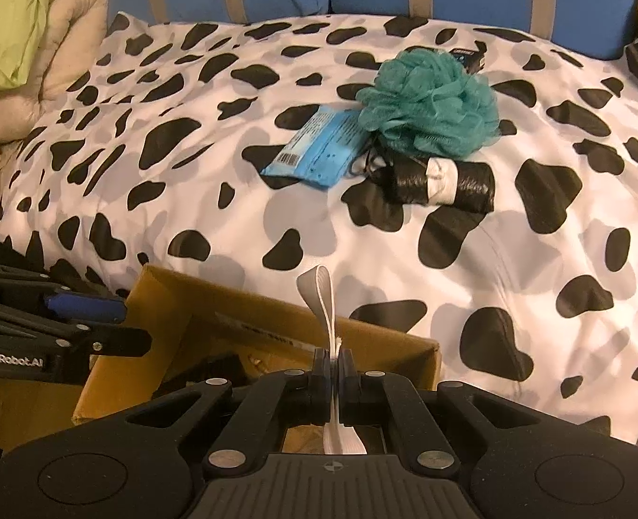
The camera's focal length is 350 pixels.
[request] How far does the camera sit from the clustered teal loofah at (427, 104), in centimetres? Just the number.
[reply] 26.3
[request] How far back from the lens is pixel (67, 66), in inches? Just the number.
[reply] 24.0
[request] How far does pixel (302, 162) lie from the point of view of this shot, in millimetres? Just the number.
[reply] 342
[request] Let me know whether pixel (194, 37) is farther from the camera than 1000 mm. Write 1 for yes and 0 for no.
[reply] 0
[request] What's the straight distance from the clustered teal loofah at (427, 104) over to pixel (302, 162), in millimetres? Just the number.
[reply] 134
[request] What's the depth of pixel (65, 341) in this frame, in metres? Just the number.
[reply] 0.135
